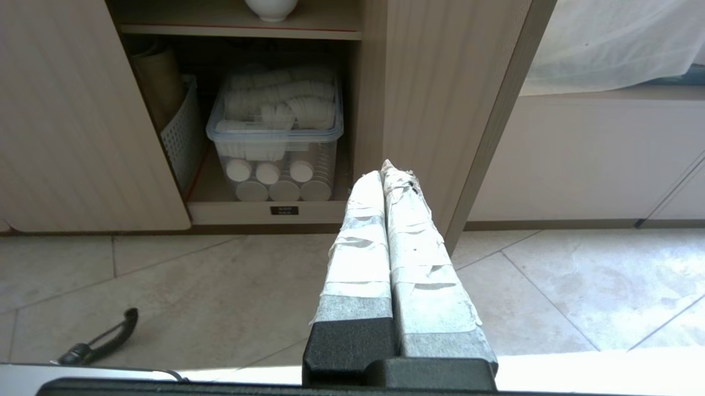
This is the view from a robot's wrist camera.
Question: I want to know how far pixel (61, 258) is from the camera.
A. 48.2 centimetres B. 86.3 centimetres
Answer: B

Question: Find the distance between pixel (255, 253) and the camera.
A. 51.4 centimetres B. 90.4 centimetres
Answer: B

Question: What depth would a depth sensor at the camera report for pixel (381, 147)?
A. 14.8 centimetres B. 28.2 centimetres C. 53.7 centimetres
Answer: C

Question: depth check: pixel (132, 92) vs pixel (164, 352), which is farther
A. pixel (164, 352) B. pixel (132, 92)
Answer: A

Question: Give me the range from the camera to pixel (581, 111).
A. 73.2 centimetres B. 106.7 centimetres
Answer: A

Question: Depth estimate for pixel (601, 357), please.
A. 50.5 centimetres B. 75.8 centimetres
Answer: B

